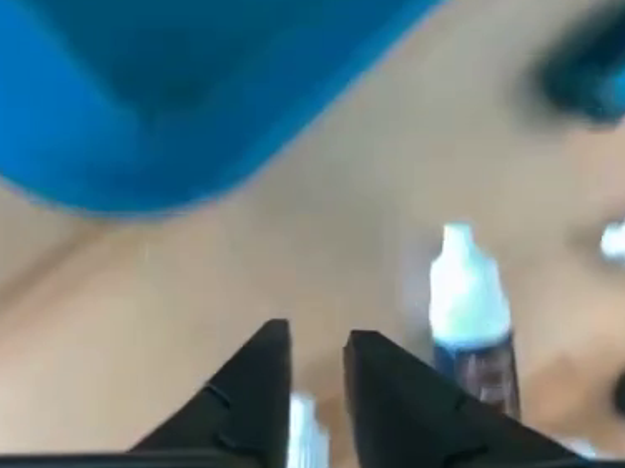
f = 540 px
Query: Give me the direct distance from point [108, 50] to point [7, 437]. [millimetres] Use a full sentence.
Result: The real-world distance between point [108, 50] and point [7, 437] is approximately 92 mm.
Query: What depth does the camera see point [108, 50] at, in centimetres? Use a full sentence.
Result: The distance from the camera to point [108, 50] is 11.3 cm.
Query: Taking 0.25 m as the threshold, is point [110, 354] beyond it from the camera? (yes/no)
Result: no
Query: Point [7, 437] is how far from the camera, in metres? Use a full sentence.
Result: The estimated depth of point [7, 437] from the camera is 0.120 m.
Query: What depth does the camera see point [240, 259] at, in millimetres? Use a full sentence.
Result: The distance between the lens and point [240, 259] is 128 mm.
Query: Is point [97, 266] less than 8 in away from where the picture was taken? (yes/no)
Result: yes
